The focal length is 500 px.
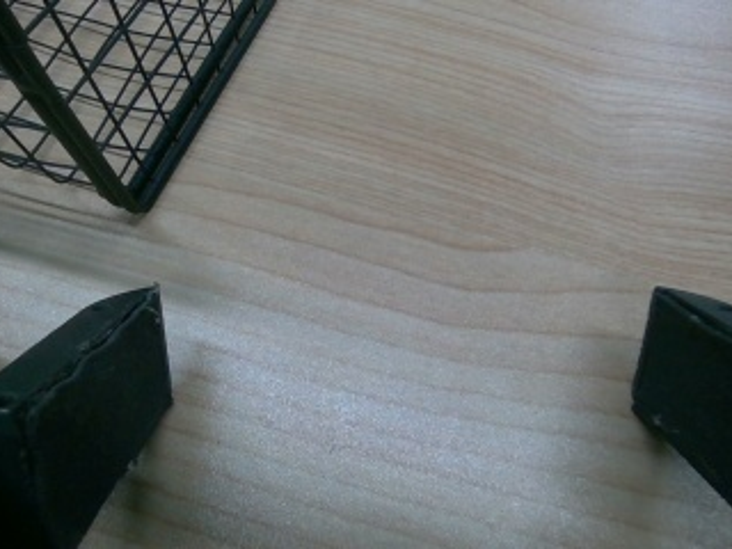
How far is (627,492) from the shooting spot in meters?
0.09

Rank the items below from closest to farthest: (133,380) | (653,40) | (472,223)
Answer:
(133,380)
(472,223)
(653,40)

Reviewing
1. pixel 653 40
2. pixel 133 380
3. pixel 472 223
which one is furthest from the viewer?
pixel 653 40

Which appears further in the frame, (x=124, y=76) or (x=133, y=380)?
(x=124, y=76)

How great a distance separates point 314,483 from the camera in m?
0.09

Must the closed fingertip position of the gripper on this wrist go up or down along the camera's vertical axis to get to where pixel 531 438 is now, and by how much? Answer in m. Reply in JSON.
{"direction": "down", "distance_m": 0.022}

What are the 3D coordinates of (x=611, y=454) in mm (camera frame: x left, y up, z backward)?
(-46, -33, -92)

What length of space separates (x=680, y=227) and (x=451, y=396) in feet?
0.22

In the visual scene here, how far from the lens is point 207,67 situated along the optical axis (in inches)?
5.15

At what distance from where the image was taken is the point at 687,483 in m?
0.09

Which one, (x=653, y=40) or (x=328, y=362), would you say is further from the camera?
(x=653, y=40)

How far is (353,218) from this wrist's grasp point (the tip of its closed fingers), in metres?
0.02

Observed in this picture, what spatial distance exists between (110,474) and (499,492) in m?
0.06

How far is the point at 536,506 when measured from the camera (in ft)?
0.29

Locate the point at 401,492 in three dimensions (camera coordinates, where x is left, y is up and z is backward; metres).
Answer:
(-0.006, -0.039, -0.089)

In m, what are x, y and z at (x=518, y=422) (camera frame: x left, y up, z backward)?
(-0.029, -0.028, -0.095)

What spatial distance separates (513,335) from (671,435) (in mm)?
32

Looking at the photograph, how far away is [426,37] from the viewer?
0.472 feet

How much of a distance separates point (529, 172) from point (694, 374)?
0.06 metres

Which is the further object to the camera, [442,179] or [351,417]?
[442,179]

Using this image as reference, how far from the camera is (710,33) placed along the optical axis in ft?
0.48

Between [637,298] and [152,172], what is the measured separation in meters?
0.11

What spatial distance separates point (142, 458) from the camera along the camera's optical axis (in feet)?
0.30

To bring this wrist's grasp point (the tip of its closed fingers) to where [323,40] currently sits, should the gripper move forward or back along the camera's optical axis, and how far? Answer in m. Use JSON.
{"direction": "forward", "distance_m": 0.030}

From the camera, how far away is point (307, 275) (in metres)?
0.11

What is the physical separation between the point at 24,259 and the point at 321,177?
7.0 centimetres

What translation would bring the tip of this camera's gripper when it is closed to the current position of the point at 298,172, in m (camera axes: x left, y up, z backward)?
(0.023, 0.033, -0.009)
